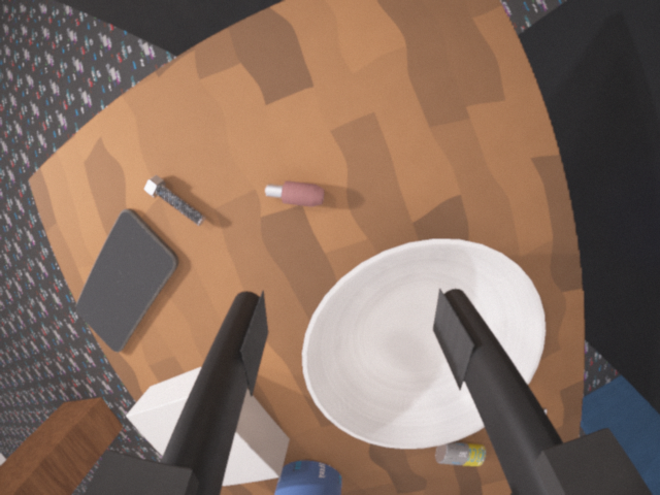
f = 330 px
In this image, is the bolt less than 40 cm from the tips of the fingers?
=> Yes.
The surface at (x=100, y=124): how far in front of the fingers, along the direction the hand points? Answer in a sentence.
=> The along-axis distance from the fingertips to the surface at (x=100, y=124) works out to 14.4 cm.
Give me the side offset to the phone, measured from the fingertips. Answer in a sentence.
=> The lateral shift required before the jaws line up with the phone is 20.4 cm to the left.
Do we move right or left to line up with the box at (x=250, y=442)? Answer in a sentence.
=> To grasp the box, the jaws have to slide left.
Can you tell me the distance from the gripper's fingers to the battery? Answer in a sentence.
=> The straight-line distance between the gripper tips and the battery is 26.3 cm.
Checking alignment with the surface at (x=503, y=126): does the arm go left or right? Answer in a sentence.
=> To grasp the surface at (x=503, y=126), the jaws have to slide right.
